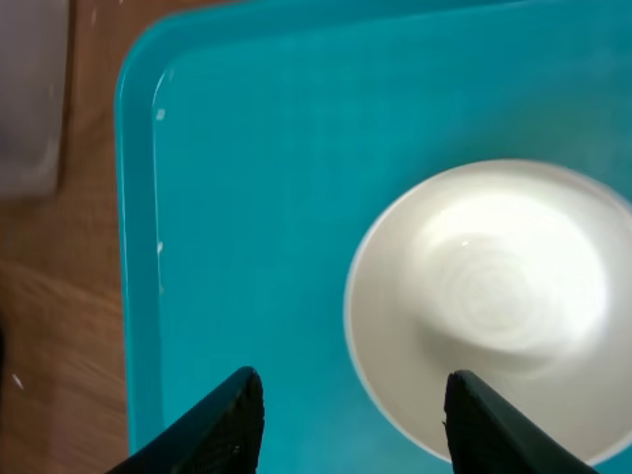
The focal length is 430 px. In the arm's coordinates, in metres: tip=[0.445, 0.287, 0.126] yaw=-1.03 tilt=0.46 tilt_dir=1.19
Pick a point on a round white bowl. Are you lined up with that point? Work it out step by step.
Round white bowl: at (516, 285)
Spot straight below the gripper: (426, 290)
Offset right in the picture ≈ 0.043 m
Offset up in the picture ≈ 0.005 m
Picture right, in the arm's axes = (cos(yaw), sin(yaw)) = (cos(-1.03), sin(-1.03)) = (0.515, -0.857)
Picture up, in the arm's axes = (-sin(yaw), cos(yaw)) = (0.857, 0.515)
Move = offset right × picture right + offset up × picture up = 0.043 × (0.515, -0.857) + 0.005 × (0.857, 0.515) = (0.026, -0.034) m
Goal = tip + move = (0.445, 0.287) + (0.026, -0.034) = (0.471, 0.253) m
Distance to move = √(0.026² + (-0.034)²) = 0.043 m
Lined up (within 0.02 m)? 0.043 ≥ 0.02, so no
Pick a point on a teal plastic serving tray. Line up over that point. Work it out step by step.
Teal plastic serving tray: at (302, 103)
Spot straight below the gripper: (426, 290)
Offset right in the picture ≈ -0.069 m
Offset up in the picture ≈ 0.097 m
Picture right, in the arm's axes = (cos(yaw), sin(yaw)) = (cos(-1.03), sin(-1.03)) = (0.515, -0.857)
Picture up, in the arm's axes = (-sin(yaw), cos(yaw)) = (0.857, 0.515)
Move = offset right × picture right + offset up × picture up = -0.069 × (0.515, -0.857) + 0.097 × (0.857, 0.515) = (0.048, 0.109) m
Goal = tip + move = (0.445, 0.287) + (0.048, 0.109) = (0.493, 0.396) m
Distance to move = √(0.048² + 0.109²) = 0.119 m
Lined up before the move (within 0.02 m)? 0.119 ≥ 0.02, so no
